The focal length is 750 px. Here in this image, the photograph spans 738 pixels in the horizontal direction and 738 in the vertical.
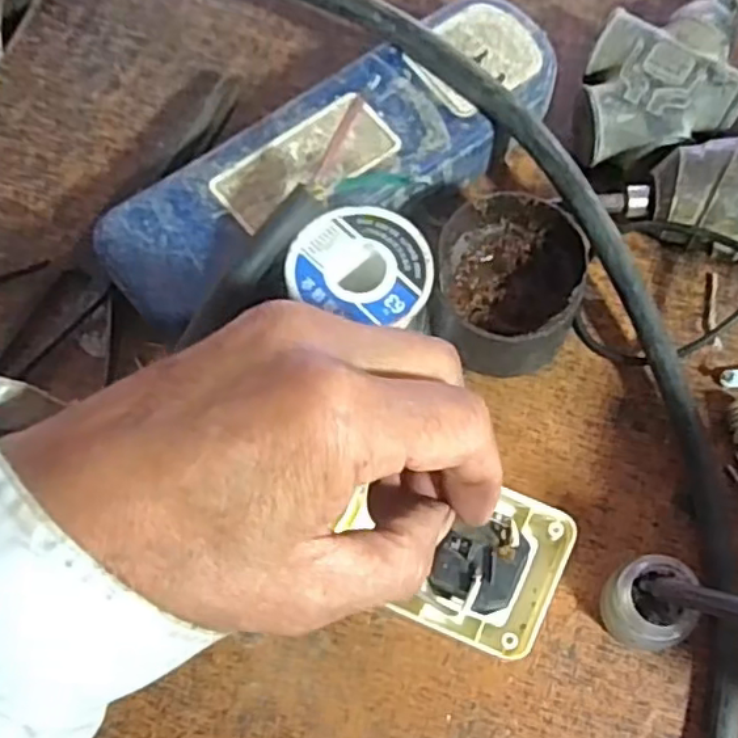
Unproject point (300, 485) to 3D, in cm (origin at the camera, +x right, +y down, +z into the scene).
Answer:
(-1.6, 3.0, 18.0)

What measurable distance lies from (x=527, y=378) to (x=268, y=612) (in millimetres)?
165

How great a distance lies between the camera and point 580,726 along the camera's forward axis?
0.247 metres

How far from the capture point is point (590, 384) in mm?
311

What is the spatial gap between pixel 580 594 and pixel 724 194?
165mm

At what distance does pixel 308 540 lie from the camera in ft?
0.639

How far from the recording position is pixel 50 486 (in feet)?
0.615

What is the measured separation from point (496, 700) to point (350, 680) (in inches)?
2.17

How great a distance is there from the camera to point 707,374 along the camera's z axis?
1.013 ft

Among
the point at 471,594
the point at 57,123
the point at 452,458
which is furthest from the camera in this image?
the point at 57,123

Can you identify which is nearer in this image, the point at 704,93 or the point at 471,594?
the point at 471,594

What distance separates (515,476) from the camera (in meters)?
0.295

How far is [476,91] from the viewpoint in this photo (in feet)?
1.084

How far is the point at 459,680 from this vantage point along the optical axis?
0.850 feet

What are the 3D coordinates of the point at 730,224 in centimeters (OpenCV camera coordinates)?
(14.4, -5.4, 30.5)

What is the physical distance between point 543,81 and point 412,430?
8.44 inches

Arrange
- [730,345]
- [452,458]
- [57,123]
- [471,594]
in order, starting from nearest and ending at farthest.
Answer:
[452,458] < [471,594] < [730,345] < [57,123]

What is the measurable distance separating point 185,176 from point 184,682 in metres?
0.198

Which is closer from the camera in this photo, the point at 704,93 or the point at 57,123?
the point at 704,93

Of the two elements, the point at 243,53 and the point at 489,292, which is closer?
the point at 489,292

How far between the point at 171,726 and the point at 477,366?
0.597ft

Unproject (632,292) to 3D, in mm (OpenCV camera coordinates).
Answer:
(104, -27, 299)

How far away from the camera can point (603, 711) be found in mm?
249
